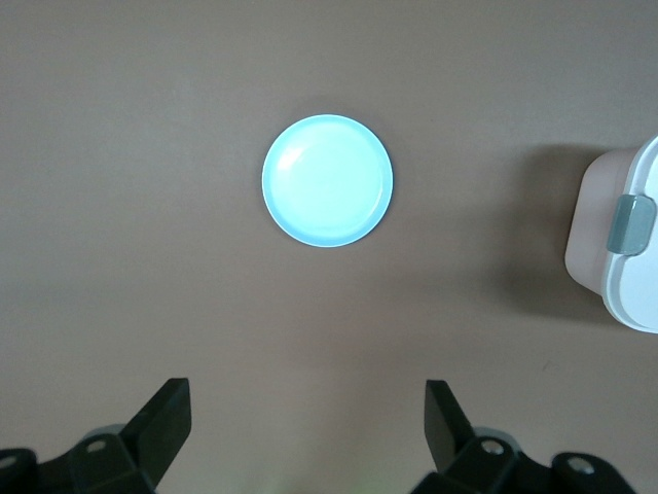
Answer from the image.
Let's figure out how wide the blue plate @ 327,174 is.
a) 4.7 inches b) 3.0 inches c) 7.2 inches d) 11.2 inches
c) 7.2 inches
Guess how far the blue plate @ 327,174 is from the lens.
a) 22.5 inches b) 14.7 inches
a) 22.5 inches
